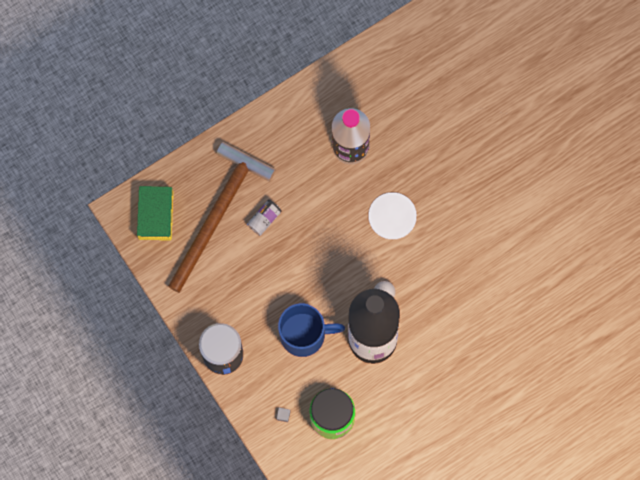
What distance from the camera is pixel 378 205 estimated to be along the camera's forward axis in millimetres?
4194

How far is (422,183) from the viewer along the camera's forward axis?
420.7 centimetres

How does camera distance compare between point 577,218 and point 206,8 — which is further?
point 206,8

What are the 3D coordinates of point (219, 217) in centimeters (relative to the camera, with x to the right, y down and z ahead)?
(-18.3, -4.1, 417.4)

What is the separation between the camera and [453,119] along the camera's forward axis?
166.73 inches

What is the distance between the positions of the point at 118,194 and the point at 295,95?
0.376m

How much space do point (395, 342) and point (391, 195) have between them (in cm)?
29.9

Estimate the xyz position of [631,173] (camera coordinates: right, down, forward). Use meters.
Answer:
(0.572, -0.122, 4.207)

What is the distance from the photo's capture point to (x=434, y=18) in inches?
168.56

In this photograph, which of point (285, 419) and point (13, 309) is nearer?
point (285, 419)

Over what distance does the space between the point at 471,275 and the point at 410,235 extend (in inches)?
5.25

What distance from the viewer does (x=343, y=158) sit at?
418.7 centimetres

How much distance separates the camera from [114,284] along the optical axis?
4.873 m

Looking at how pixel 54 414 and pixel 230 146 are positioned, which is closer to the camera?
pixel 230 146

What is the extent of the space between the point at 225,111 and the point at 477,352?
1076 mm

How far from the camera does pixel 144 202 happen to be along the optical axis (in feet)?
13.686

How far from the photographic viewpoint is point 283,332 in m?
4.140
